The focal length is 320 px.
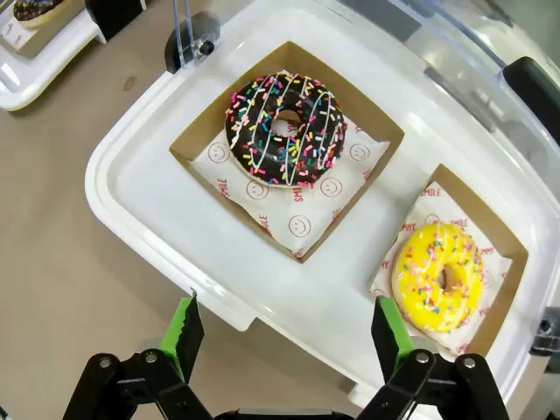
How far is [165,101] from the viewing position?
23.6 cm

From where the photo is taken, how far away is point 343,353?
236mm

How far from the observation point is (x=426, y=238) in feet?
0.76

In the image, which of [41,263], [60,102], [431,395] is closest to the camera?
[431,395]

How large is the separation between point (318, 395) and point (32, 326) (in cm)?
26.2

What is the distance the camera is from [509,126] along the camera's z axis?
0.28 metres

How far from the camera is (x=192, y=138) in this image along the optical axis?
234mm

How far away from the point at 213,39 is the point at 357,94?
12.9 centimetres

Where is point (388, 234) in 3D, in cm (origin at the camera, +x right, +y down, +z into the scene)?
(9.2, 1.6, 26.0)

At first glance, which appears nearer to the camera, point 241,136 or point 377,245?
point 241,136

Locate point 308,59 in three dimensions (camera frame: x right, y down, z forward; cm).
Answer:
(2.4, -13.4, 24.7)

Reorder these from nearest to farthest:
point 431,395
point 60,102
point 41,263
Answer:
point 431,395, point 41,263, point 60,102

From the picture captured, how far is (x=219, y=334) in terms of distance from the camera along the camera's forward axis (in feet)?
0.77

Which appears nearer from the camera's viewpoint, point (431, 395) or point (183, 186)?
point (431, 395)

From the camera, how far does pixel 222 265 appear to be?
237 mm

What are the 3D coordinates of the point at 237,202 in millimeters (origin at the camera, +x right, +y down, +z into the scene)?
(-34, -11, 247)

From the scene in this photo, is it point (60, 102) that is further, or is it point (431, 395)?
point (60, 102)

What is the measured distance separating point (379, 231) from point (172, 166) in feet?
0.59

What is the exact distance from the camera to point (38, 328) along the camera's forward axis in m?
0.21

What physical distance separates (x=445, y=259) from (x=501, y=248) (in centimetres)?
10.2

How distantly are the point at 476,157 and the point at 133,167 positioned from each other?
1.089 feet

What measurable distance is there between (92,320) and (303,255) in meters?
0.18

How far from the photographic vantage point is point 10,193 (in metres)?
0.23
